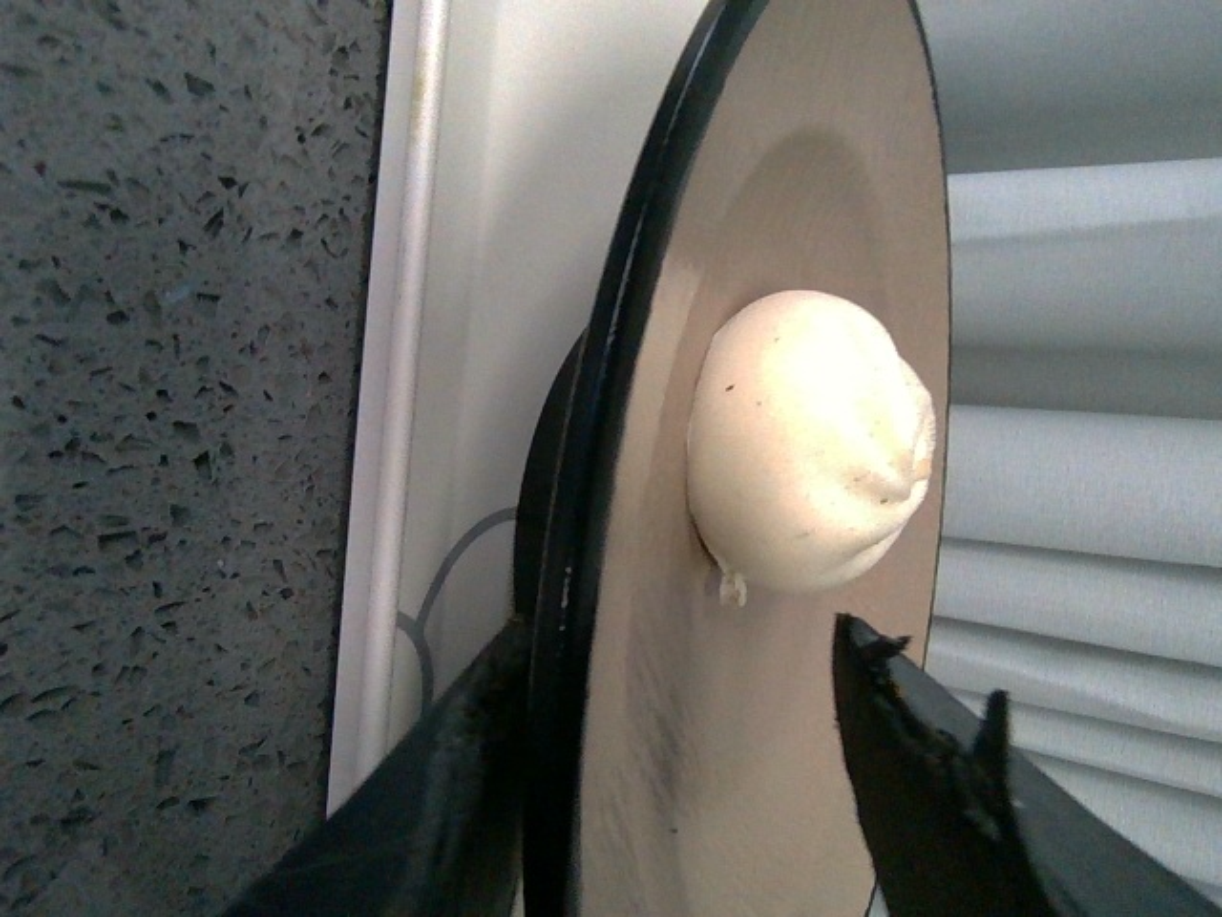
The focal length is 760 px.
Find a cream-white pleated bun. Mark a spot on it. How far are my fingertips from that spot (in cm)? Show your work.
Where the fingertips would meet: at (671, 638), depth ≈ 10.0 cm
Cream-white pleated bun: at (812, 428), depth ≈ 12.7 cm
Forward = object depth − fingertip depth = 12.7 − 10.0 = 2.7 cm
Right of the fingertips ≈ 2.6 cm
Down from the fingertips ≈ -2.9 cm
Straight-line distance = √(forward² + right² + down²) = √(2.7² + 2.6² + (-2.9)²) = 4.7 cm
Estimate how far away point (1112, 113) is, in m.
0.33
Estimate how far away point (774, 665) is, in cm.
18.2
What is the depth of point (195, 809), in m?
0.09
